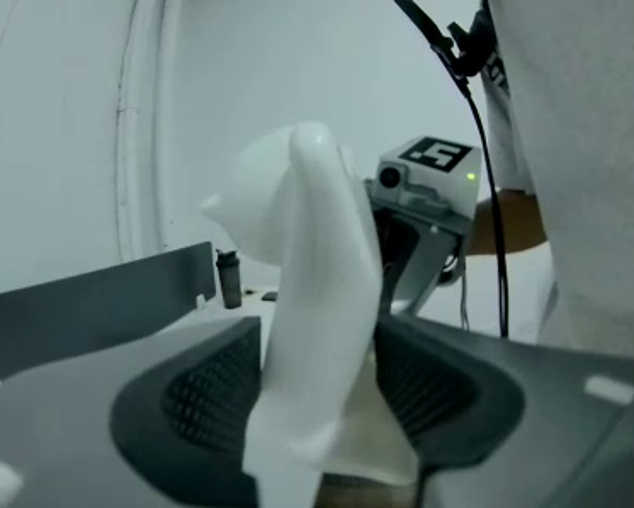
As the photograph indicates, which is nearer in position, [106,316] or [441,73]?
[106,316]

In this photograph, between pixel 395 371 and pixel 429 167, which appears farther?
pixel 429 167

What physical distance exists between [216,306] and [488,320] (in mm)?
1088

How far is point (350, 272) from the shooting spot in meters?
0.088

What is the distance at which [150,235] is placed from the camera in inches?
39.17

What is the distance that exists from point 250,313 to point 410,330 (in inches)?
34.72

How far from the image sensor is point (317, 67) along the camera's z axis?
2.879ft

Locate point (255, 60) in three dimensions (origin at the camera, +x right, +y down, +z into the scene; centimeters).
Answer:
(-27.6, -85.0, 90.5)

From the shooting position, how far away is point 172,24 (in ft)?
2.779

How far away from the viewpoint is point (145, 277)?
0.681 meters

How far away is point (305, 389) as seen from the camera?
3.83 inches

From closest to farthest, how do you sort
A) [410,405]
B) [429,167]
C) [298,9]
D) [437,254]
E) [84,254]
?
[410,405]
[437,254]
[429,167]
[84,254]
[298,9]

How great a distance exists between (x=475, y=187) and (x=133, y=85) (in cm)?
116.6

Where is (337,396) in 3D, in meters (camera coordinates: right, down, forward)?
(0.008, 0.056, 0.098)

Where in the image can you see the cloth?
(315, 264)

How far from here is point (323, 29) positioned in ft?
2.731

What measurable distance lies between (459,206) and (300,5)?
1.270 meters

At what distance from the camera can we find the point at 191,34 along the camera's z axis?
913 mm
